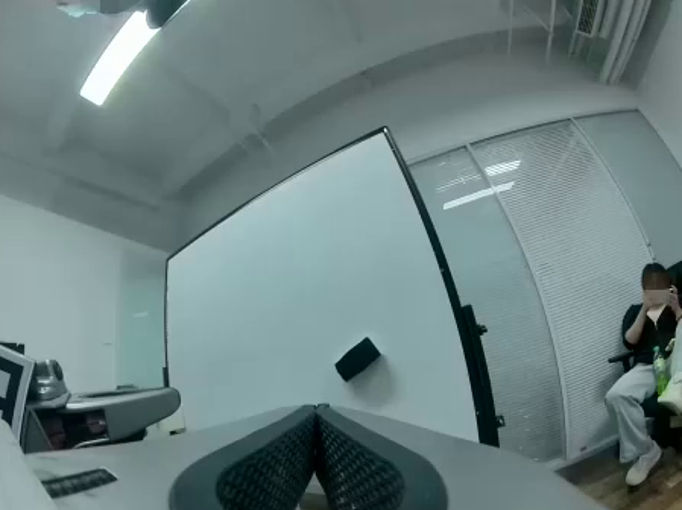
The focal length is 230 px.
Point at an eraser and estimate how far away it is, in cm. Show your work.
Pixel: (359, 360)
Edges: (338, 375), (375, 344)
Size in the image = √((375 − 338)² + (375 − 344)²) = 48 px
True size ≈ 11.0 cm
Distance = focal length × true size / size in the image = 230 × 11.0 / 48 = 52.7 cm
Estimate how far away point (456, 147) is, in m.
1.529
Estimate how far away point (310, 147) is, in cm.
211.9
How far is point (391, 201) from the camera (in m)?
0.563
